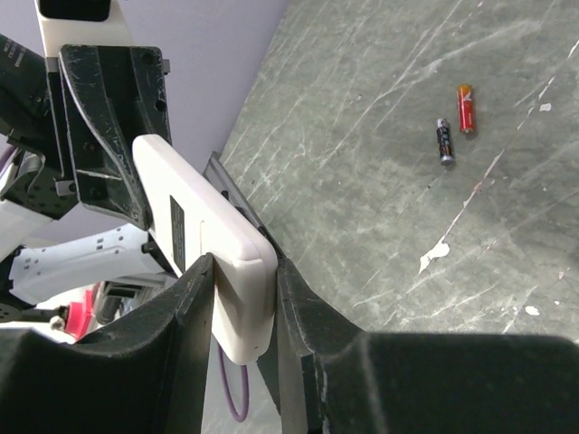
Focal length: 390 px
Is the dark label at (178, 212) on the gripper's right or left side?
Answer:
left
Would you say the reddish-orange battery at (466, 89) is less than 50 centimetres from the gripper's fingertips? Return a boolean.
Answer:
true
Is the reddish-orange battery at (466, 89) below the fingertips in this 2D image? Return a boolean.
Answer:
false
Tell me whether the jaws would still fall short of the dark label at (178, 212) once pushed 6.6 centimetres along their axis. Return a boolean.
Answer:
false
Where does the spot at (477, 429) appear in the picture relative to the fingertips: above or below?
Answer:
below
